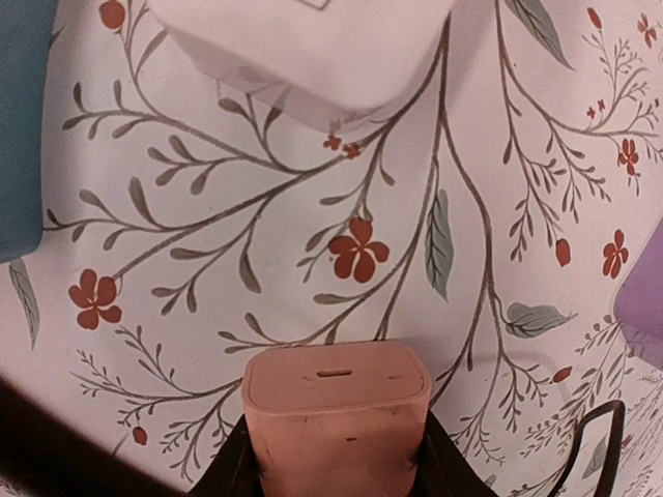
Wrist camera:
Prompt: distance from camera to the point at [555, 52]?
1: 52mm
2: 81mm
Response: 2

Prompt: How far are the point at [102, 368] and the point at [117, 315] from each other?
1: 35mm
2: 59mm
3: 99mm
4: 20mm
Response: 4

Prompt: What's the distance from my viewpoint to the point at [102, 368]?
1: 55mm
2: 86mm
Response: 2

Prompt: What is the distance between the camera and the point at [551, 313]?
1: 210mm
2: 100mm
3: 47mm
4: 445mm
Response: 2

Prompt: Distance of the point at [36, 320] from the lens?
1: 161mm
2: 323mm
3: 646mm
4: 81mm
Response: 4

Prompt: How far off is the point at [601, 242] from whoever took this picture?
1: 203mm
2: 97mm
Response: 2

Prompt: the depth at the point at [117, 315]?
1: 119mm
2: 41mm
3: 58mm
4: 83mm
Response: 4

